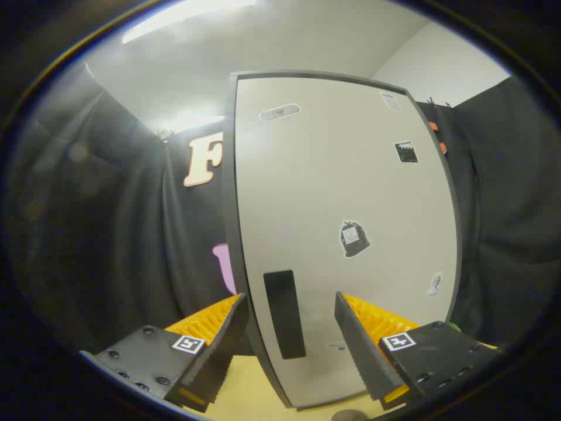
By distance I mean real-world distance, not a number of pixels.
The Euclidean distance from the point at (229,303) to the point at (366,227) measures 6.6 inches.
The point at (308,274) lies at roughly 7.4 inches from the camera.
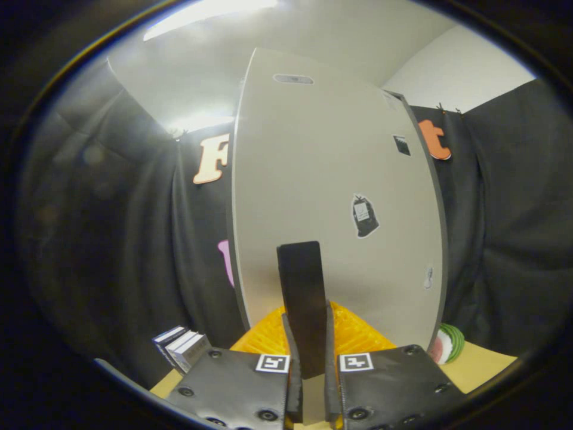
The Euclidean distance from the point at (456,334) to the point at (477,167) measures 35.6 inches.
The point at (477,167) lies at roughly 24.0 inches from the camera.
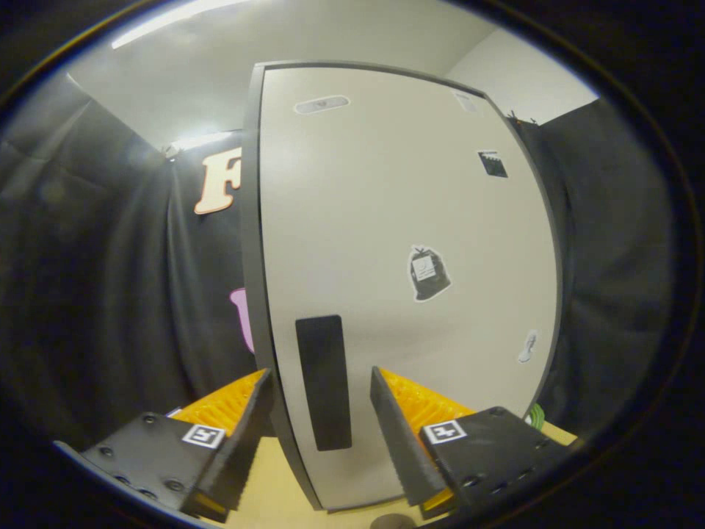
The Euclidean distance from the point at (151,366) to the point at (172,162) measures 39.0 inches.
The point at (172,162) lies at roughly 30.8 inches from the camera.
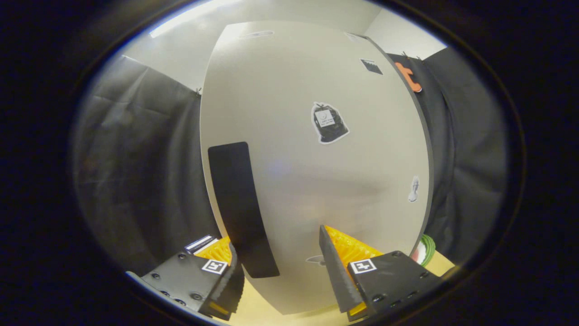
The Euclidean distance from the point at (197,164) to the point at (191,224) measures 16.3 inches.
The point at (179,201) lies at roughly 23.3 inches from the camera.
